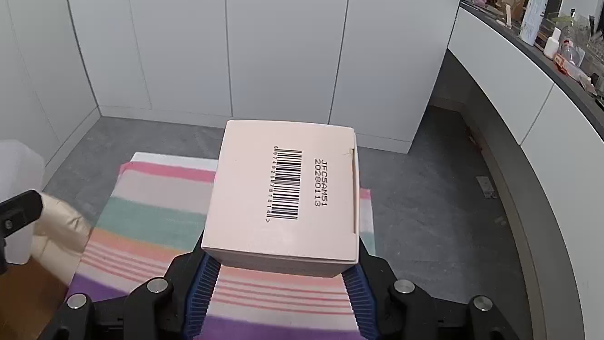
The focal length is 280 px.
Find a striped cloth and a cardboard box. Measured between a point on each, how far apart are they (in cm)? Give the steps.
Striped cloth: pixel (274, 332), depth ≈ 38.5 cm
Cardboard box: pixel (284, 202), depth ≈ 8.9 cm
Gap in the image plane ≈ 25.7 cm
Depth gap = 38.5 - 8.9 = 29.6 cm
Straight-line distance = √(gap in the image plane² + depth gap²) = √(25.7² + 29.6²) = 39.2 cm
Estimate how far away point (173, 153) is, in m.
1.308
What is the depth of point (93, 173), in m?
1.194
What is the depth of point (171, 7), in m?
1.007
